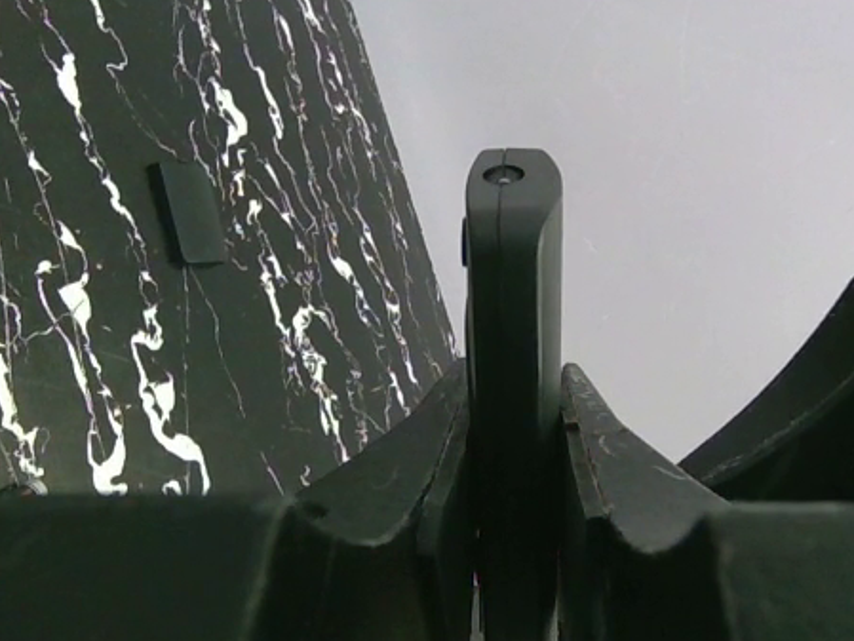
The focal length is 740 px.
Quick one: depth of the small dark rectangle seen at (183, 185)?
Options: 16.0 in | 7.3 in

16.0 in

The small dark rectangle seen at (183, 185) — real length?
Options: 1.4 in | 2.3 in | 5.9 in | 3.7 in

2.3 in

